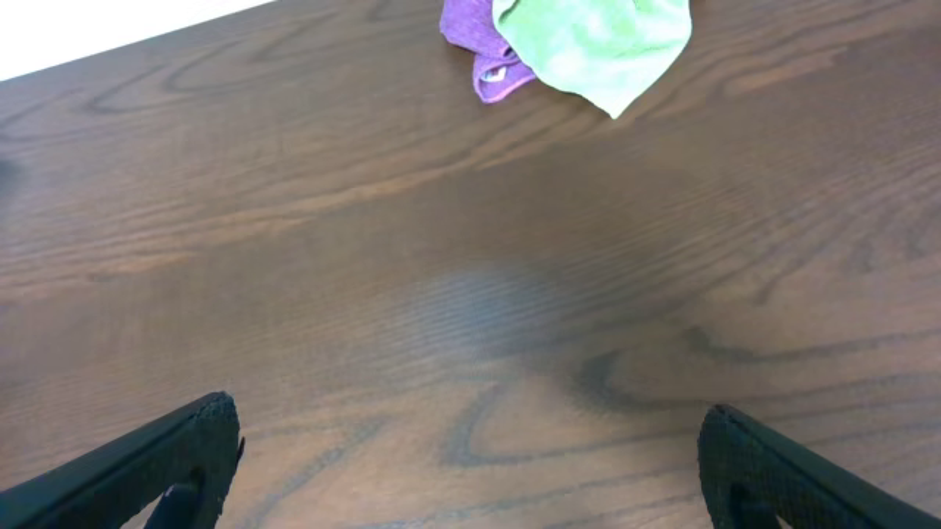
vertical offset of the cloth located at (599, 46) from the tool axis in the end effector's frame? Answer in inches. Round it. 3 in up
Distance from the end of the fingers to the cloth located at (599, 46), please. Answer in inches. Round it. 16 in
